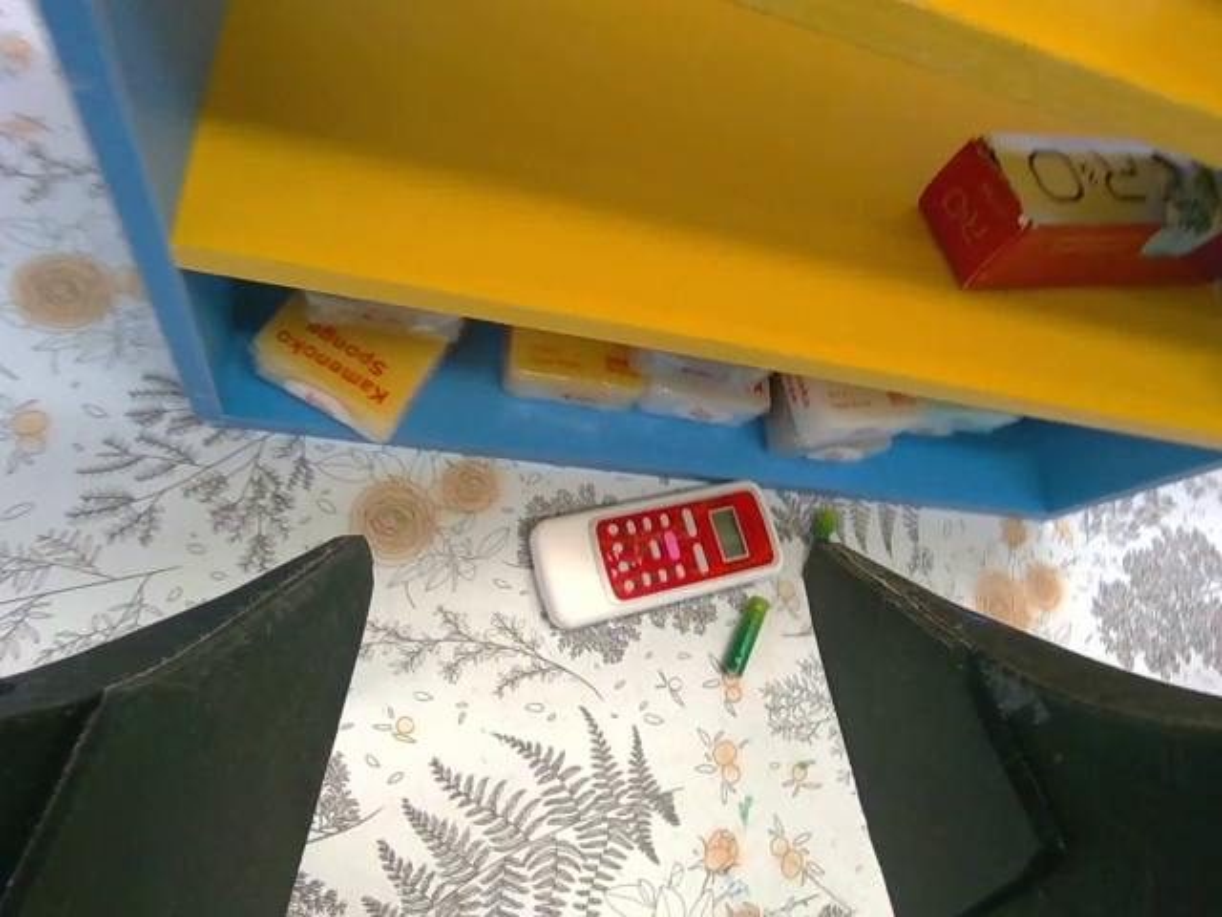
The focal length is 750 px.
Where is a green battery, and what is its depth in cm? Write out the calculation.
Position in the image: (753, 616)
Edge pixels: (731, 673), (761, 596)
Apparent span = sqrt((761 - 731)^2 + (673 - 596)^2) = 83 px
Actual span ≈ 4.3 cm
Distance from the camera = focal length * actual span / apparent span = 750 * 4.3 / 83 = 38.9 cm
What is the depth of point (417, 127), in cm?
26.0
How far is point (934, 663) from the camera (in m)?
0.094
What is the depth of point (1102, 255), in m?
0.325
